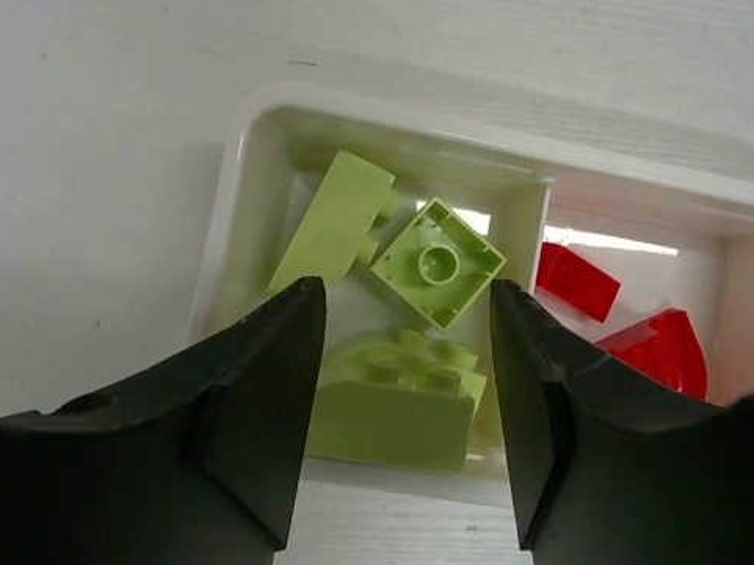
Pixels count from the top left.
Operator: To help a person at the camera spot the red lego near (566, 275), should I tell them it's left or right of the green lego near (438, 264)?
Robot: Right
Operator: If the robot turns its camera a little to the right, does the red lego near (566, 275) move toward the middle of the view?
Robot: Yes
